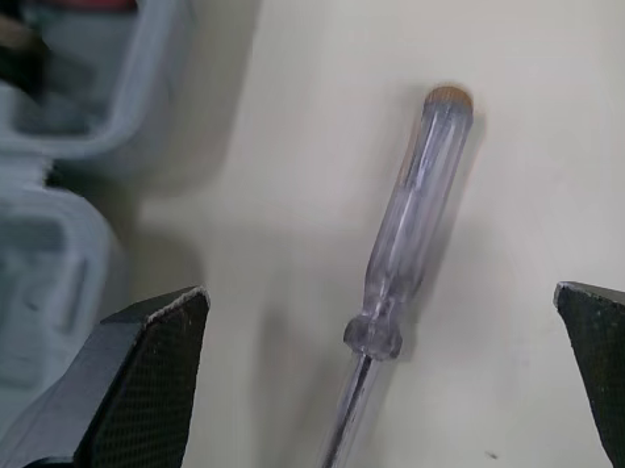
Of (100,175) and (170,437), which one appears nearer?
(170,437)

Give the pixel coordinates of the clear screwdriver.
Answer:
[416, 208]

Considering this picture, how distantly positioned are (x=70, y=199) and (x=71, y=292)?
0.021 metres

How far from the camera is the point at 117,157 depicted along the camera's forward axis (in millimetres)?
124

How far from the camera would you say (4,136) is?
4.78 inches

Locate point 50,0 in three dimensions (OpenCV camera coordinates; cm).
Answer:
(-7.0, -6.3, 14.5)

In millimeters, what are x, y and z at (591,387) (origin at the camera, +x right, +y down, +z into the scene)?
(48, 27, 85)

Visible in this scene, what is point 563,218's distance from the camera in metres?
0.122

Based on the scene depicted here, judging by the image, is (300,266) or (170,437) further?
(300,266)

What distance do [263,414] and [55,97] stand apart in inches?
3.69

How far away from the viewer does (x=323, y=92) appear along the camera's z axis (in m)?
0.137

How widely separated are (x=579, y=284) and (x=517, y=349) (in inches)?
0.90

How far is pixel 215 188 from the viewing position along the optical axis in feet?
0.422

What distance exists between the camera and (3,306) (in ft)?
0.372

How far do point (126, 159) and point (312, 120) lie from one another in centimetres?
4.6

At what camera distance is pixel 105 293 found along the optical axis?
0.111 meters

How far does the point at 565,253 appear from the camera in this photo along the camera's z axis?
4.68 inches

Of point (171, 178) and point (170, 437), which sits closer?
point (170, 437)
